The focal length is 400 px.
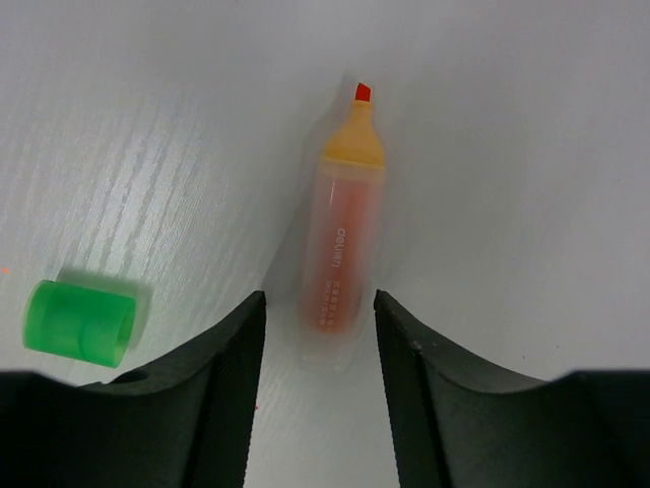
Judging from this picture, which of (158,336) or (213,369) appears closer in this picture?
(213,369)

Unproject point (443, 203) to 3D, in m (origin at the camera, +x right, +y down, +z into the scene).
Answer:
(0.046, -0.016, 0.153)

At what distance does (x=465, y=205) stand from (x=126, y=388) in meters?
0.132

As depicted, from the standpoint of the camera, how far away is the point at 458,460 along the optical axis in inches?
2.48

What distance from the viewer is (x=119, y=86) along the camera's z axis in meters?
0.129

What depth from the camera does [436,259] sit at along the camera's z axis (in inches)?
6.22

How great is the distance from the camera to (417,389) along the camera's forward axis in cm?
8.3

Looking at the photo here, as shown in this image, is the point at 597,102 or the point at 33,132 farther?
the point at 597,102

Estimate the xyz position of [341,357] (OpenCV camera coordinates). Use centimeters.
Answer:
(0.8, 4.6, 16.3)

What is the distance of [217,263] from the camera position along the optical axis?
0.147 m

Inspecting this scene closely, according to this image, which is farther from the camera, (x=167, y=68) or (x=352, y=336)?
(x=352, y=336)

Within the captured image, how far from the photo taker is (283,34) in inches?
5.19

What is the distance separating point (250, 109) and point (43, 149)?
0.229 feet

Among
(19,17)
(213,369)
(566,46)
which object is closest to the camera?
(213,369)

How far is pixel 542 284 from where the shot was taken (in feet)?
0.548

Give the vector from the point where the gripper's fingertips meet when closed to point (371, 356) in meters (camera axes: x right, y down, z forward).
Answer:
(0.022, 0.025, 0.015)

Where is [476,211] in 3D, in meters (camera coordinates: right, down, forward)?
(0.060, -0.013, 0.156)

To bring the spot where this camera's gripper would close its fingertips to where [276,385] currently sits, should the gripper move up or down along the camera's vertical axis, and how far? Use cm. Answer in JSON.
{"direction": "down", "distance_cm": 3.7}

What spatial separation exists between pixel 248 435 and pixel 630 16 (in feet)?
0.648

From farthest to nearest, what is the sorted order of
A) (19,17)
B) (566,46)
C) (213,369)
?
(566,46)
(19,17)
(213,369)

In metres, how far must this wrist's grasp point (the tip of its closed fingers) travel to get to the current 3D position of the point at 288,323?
0.017

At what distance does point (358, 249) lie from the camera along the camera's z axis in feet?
0.477

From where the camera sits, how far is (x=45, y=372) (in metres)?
0.148

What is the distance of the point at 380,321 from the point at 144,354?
0.298 ft

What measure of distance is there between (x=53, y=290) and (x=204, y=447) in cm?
9.4

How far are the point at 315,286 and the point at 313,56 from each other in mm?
80

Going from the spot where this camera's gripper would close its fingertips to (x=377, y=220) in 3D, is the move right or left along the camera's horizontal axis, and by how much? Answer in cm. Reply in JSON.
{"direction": "right", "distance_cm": 2.2}
